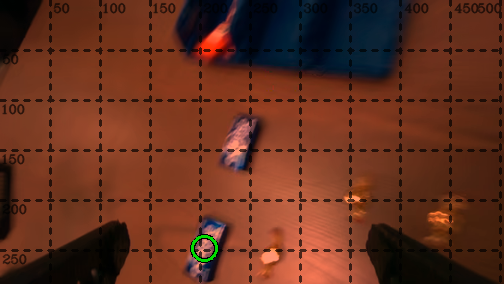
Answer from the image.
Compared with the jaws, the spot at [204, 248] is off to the left.
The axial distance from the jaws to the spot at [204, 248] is 15.8 cm.
